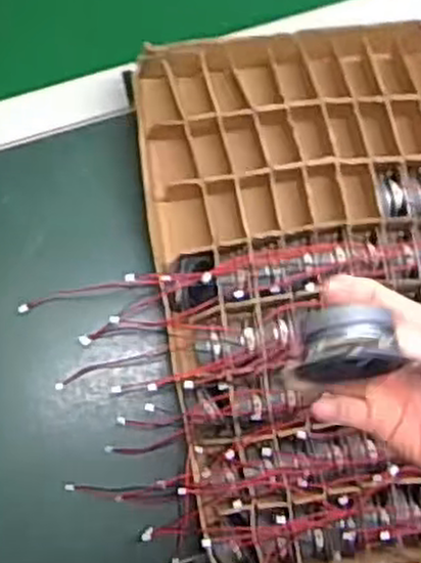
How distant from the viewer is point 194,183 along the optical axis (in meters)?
0.65

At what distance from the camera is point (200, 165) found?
0.67 metres

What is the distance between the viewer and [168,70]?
2.187 feet

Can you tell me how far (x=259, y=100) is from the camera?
668 mm

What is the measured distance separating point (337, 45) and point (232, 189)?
0.519 feet

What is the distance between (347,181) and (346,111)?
0.06 meters

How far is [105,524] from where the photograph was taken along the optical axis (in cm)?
65.9

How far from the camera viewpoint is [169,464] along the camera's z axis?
65.4 cm

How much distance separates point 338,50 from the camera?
0.69m

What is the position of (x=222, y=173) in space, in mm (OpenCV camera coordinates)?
(9, -91, 660)

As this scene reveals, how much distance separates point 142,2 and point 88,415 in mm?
470

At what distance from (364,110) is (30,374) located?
0.37m

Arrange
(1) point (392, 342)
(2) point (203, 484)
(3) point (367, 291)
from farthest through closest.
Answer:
(2) point (203, 484) > (3) point (367, 291) > (1) point (392, 342)

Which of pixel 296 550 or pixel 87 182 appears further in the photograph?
pixel 87 182

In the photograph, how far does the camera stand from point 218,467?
626 millimetres

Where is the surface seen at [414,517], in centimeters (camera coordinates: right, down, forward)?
(16.8, 19.5, 62.8)

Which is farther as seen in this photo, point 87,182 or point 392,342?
point 87,182

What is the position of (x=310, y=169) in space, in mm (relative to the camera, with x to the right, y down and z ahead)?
(84, -94, 663)

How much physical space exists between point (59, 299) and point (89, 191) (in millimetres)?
102

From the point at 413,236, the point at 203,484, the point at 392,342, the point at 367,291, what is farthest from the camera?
the point at 413,236

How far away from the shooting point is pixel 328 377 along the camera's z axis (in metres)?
0.36

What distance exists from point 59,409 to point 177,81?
303 mm
